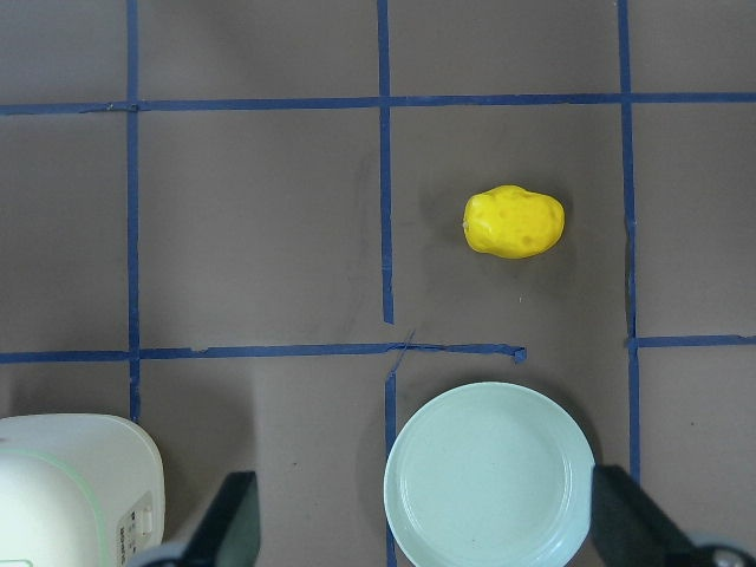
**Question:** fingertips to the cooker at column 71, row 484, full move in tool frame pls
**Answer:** left by 222 mm; down by 97 mm; forward by 201 mm

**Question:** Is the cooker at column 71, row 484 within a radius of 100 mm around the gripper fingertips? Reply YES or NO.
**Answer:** NO

